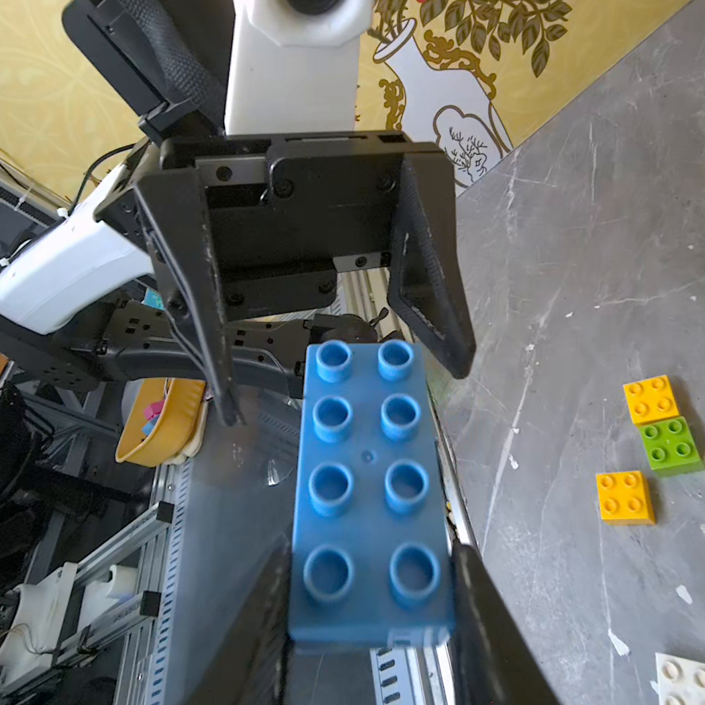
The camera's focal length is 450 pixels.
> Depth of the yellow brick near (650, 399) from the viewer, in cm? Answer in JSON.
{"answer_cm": 35.2}
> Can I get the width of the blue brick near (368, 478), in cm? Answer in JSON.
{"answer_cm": 3.1}
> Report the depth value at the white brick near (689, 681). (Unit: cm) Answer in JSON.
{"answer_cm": 26.8}
